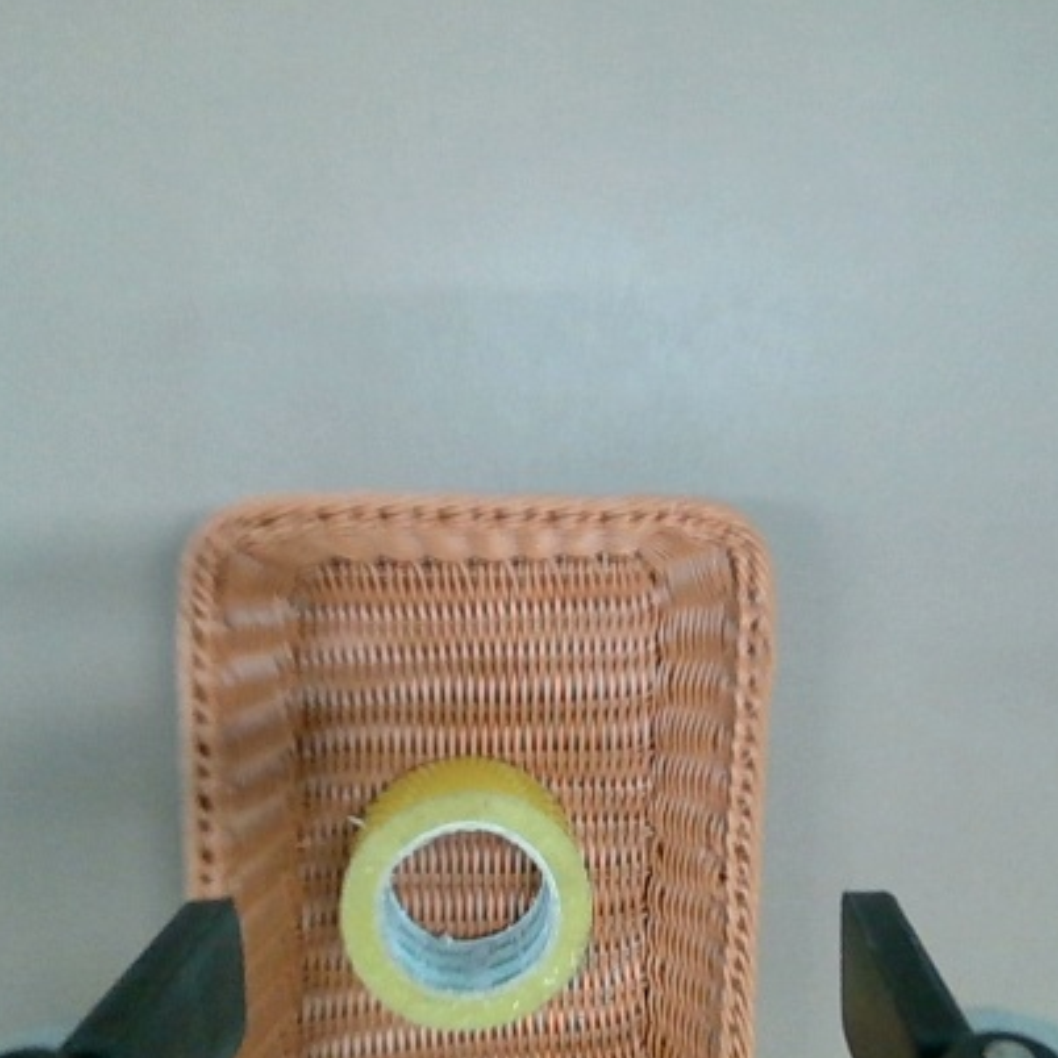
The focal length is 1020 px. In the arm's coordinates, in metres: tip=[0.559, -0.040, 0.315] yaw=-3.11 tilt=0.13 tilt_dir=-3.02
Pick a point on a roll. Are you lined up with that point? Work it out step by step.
Roll: at (469, 890)
Going straight down, the gripper lands at: (494, 604)
Error right in the picture ≈ -0.014 m
Error up in the picture ≈ -0.139 m
Picture right, in the arm's axes = (cos(yaw), sin(yaw)) = (cos(-3.11), sin(-3.11)) = (-1.000, -0.032)
Picture up, in the arm's axes = (-sin(yaw), cos(yaw)) = (0.032, -1.000)
Move = error right * picture right + error up * picture up = -0.014 * (-1.000, -0.032) + (-0.139) * (0.032, -1.000) = (0.010, 0.139) m
Target = tip + move = (0.559, -0.040) + (0.010, 0.139) = (0.569, 0.099) m
Distance to move = sqrt(0.010^2 + 0.139^2) = 0.139 m
Lined up (within 0.02 m)? 0.139 >= 0.02, so no
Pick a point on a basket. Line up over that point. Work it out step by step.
Basket: at (261, 696)
Going straight down, the gripper lands at: (494, 604)
Error right in the picture ≈ -0.101 m
Error up in the picture ≈ -0.034 m
Picture right, in the arm's axes = (cos(yaw), sin(yaw)) = (cos(-3.11), sin(-3.11)) = (-1.000, -0.032)
Picture up, in the arm's axes = (-sin(yaw), cos(yaw)) = (0.032, -1.000)
Move = error right * picture right + error up * picture up = -0.101 * (-1.000, -0.032) + (-0.034) * (0.032, -1.000) = (0.100, 0.037) m
Target = tip + move = (0.559, -0.040) + (0.100, 0.037) = (0.659, -0.003) m
Distance to move = sqrt(0.100^2 + 0.037^2) = 0.107 m
Lined up already (within 0.02 m)? 0.107 >= 0.02, so no
